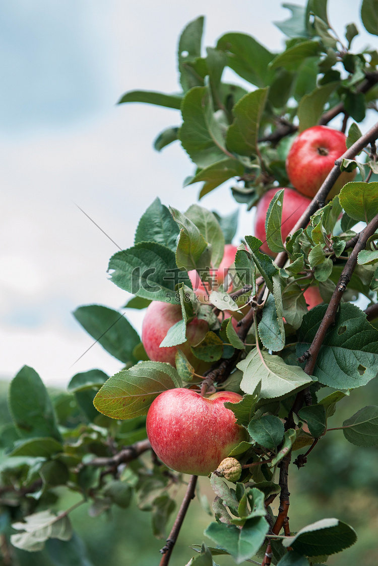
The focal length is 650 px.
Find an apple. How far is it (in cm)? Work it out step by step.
Position in the image: (193, 429)
Edges: (145, 425), (246, 432)
Size in pixels = √((246 - 145)² + (432 - 425)²) = 101 px
Actual size ≈ 7.3 cm
Depth = focal length × actual size / size in pixels = 650 × 7.3 / 101 = 47.0 cm
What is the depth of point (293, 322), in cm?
49.7
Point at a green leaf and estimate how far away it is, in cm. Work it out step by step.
Position in the image: (135, 389)
Edges: (97, 409), (175, 370)
Size in pixels = √((175 - 97)² + (409 - 370)²) = 87 px
Actual size ≈ 6.8 cm
Depth = focal length × actual size / size in pixels = 650 × 6.8 / 87 = 50.8 cm
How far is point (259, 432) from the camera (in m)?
0.441
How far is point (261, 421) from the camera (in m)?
0.446
